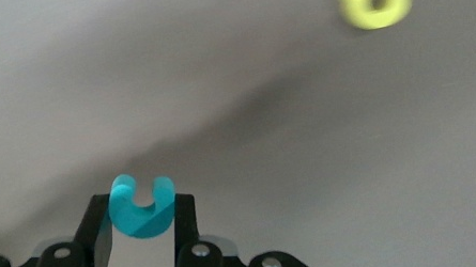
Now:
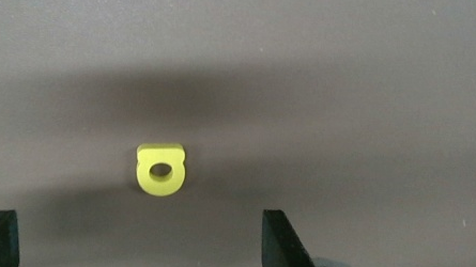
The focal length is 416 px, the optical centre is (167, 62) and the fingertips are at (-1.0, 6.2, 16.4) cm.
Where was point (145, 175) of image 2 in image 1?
[365, 9]
